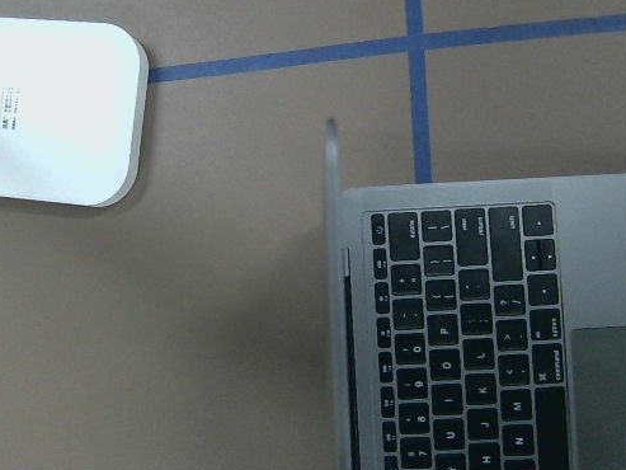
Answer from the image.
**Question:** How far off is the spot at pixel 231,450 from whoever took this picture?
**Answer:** 14.6 inches

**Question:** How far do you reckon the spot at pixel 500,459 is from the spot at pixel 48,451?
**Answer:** 11.3 inches

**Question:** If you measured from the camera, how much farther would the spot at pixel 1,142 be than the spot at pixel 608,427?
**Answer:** 2.3 inches

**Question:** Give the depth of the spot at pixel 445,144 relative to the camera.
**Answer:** 14.1 inches

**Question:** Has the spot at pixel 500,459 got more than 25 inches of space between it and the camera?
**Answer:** no

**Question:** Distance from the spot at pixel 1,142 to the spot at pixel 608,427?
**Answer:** 16.3 inches

